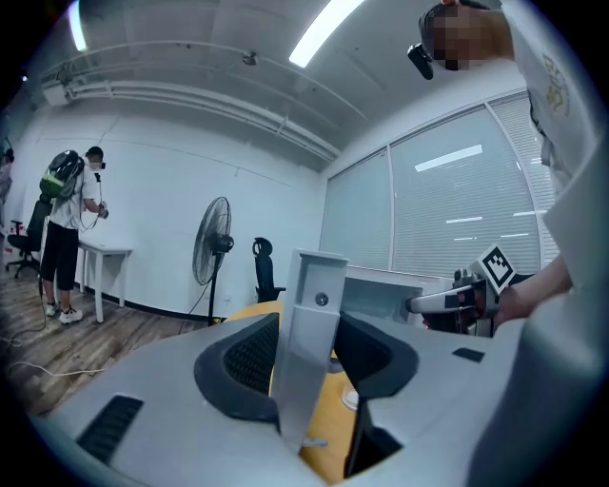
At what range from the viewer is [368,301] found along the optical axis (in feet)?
1.255

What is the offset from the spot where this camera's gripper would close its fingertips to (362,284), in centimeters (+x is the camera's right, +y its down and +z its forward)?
(15.6, 7.1, 28.0)

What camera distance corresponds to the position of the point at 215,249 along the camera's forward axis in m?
1.110

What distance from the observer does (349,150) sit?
183.1 centimetres

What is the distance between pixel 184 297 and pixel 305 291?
2.005m

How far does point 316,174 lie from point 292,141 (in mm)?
712

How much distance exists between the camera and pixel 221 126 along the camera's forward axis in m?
1.654

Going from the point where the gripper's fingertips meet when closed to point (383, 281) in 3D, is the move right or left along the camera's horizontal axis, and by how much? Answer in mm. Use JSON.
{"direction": "right", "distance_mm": 208}

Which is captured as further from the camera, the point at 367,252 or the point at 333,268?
the point at 367,252

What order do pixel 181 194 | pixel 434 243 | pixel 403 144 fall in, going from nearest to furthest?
pixel 434 243, pixel 403 144, pixel 181 194

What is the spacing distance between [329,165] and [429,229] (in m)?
1.868

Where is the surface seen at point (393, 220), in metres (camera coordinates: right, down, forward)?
(0.767, -0.189, 1.130)

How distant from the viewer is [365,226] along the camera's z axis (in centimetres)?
138.7

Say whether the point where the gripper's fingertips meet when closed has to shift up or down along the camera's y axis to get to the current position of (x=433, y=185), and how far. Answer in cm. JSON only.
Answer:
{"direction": "up", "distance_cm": 49.0}

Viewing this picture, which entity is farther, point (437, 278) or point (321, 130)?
point (321, 130)

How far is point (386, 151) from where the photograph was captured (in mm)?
1288

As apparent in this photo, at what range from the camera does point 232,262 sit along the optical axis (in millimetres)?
1650

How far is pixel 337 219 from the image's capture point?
180.4cm

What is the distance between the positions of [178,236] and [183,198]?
1.554ft

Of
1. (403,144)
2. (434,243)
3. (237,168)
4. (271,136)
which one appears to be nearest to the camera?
(434,243)

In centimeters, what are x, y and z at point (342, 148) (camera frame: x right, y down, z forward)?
(58.0, -146.4, 199.3)

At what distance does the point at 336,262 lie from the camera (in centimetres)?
9.7

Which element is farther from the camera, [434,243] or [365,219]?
[365,219]

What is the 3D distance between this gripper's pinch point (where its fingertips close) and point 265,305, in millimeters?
584

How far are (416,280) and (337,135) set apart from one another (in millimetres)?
2724

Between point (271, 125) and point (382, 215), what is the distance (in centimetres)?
179.7

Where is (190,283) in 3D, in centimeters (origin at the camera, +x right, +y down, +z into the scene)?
(-135.0, 49.8, 140.5)
